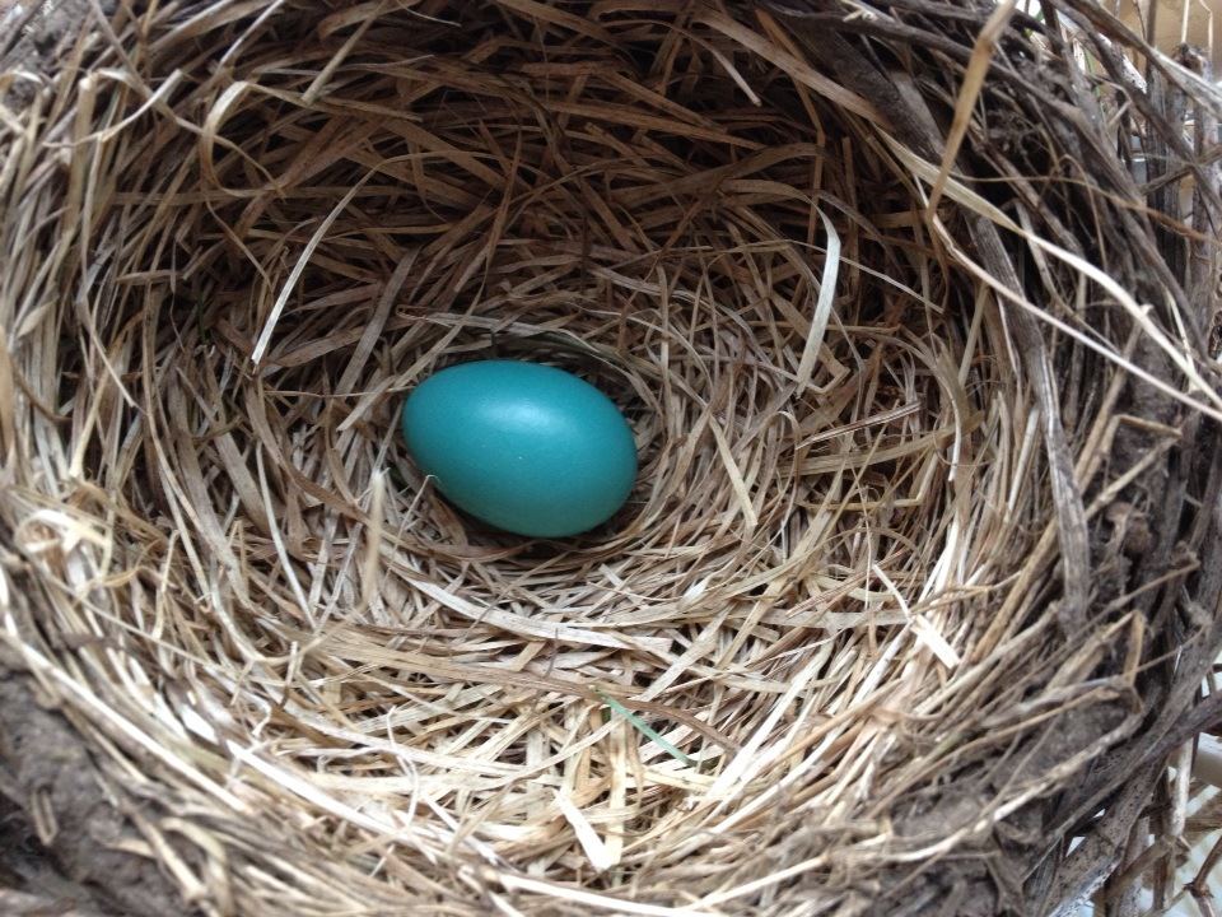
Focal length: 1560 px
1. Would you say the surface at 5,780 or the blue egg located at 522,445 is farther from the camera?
the blue egg located at 522,445
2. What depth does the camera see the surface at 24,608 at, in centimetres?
14 cm
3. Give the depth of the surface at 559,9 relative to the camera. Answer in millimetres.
167 mm
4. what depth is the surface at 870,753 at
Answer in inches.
6 in
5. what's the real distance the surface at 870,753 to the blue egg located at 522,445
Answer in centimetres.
5 cm
